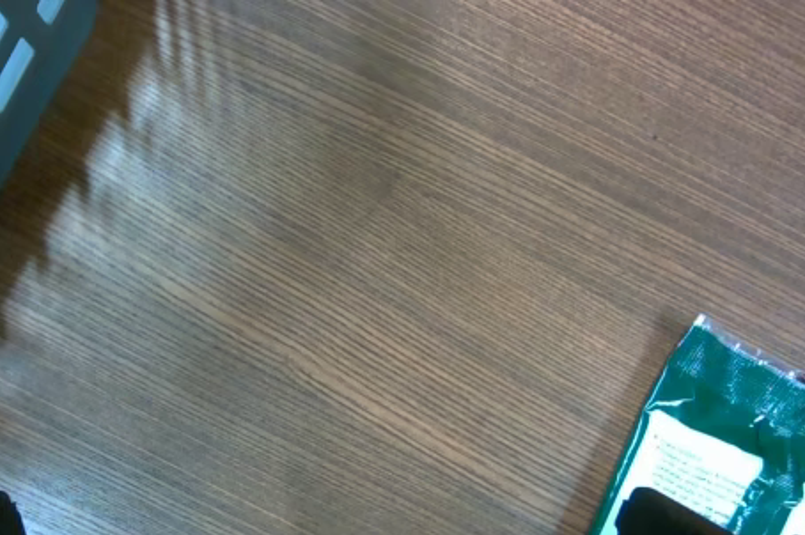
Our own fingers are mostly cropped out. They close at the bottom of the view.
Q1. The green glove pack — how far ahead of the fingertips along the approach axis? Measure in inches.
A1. 5.1

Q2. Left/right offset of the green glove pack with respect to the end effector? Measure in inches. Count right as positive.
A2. +7.5

